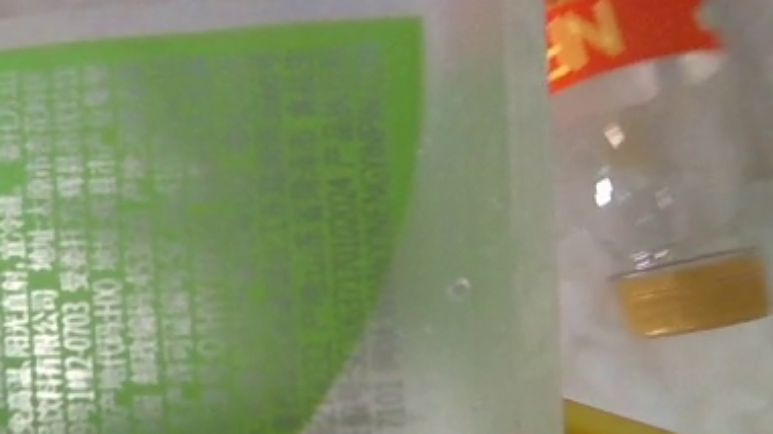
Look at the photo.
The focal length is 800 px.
the gold cap located at column 711, row 293, width
No need to be exact.
2 cm
